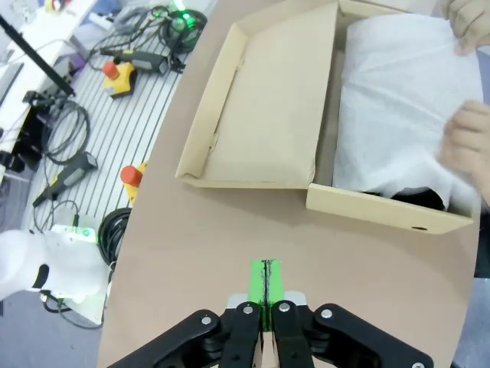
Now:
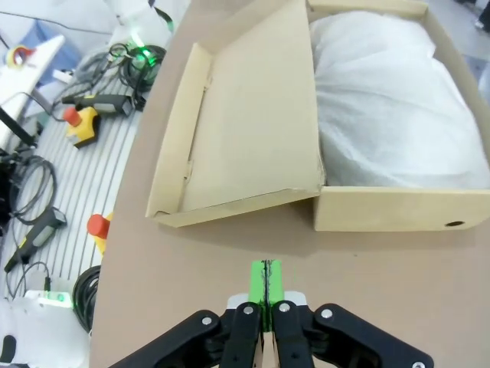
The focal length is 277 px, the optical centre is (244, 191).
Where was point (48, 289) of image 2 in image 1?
[76, 225]
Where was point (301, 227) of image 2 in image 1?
[298, 204]
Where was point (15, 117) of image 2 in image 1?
[52, 63]
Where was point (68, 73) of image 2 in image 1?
[105, 17]
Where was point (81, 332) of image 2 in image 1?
[102, 264]
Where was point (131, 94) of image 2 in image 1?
[167, 54]
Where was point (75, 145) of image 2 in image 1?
[111, 96]
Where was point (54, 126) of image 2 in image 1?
[90, 74]
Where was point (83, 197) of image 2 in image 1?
[115, 145]
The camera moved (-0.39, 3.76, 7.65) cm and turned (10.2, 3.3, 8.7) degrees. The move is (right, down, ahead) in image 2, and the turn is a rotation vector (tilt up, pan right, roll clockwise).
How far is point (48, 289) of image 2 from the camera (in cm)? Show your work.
In image 1: (76, 225)
Lens distortion: too large to triangulate
Depth by eye: about 43.0 cm
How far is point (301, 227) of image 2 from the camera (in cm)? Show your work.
In image 1: (298, 204)
Lens distortion: small
With the camera's turn undone = (298, 204) rotated by (-10.2, -3.3, -8.7) degrees = (288, 246)
Disparity in y = 246 - 227 = 19 px
Pixels from centre = 246 - 191 = 55 px
Depth = (focal length * move down - pixels from centre * move ahead) / disparity = (277 * 3.76 - 55 * 7.65) / 19 = (1041.52 - 420.75) / 19 = 620.77 / 19 = 32.7 cm
